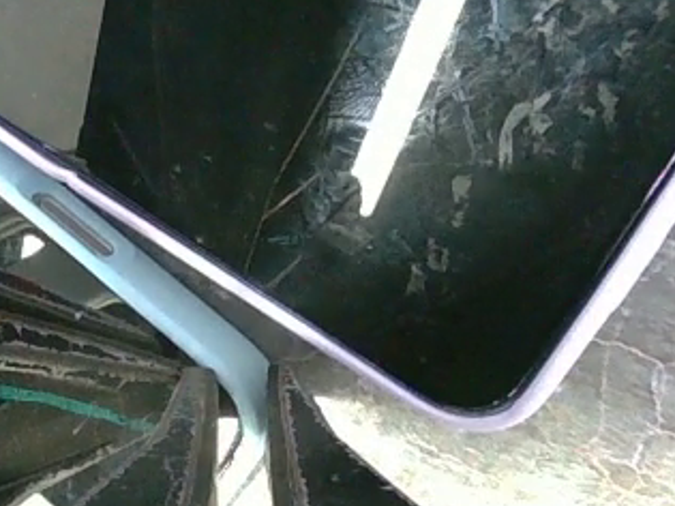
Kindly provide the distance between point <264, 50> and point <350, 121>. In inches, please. 0.6 inches or so.
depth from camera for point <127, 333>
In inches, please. 5.6 inches, roughly.
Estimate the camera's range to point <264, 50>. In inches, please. Roughly 4.5 inches from the viewpoint.
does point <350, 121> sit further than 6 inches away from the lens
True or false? False.
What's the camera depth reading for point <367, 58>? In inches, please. About 4.2 inches.
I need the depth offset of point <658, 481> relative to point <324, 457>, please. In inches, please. It's 1.1 inches deeper.
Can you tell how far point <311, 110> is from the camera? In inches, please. 4.5 inches, roughly.
